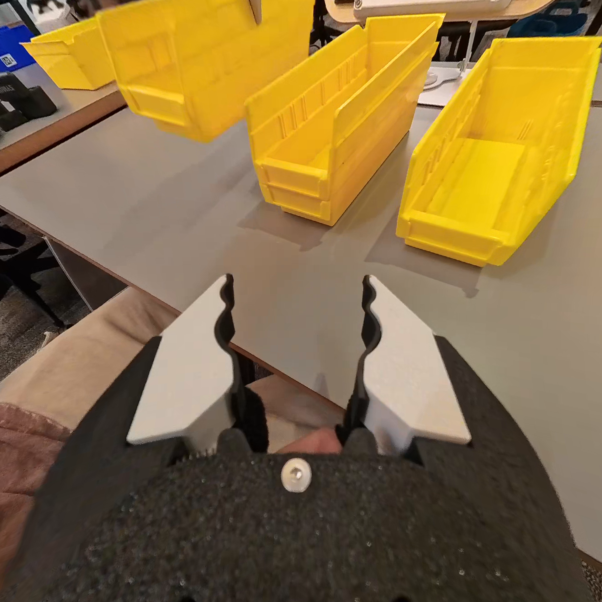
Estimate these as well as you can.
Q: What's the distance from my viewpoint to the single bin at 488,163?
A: 34 centimetres.
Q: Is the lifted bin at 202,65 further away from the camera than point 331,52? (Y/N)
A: N.
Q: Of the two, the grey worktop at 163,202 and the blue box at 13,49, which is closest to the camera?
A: The grey worktop.
